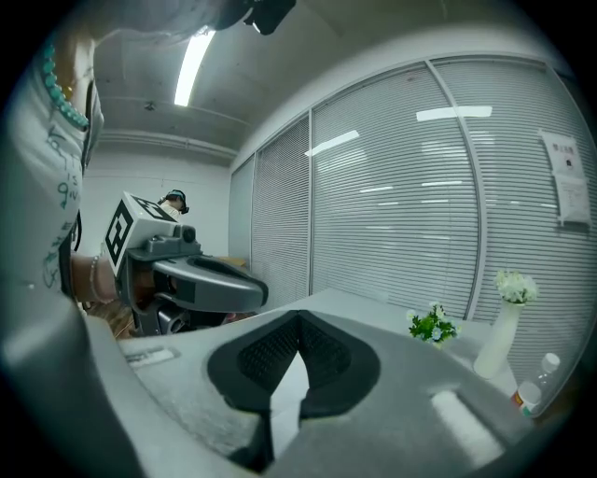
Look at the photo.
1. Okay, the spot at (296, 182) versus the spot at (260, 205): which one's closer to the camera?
the spot at (296, 182)
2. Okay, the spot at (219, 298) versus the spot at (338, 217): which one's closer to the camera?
the spot at (219, 298)
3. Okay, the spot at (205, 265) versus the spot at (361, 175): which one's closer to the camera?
the spot at (205, 265)
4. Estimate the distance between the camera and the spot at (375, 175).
0.805 metres
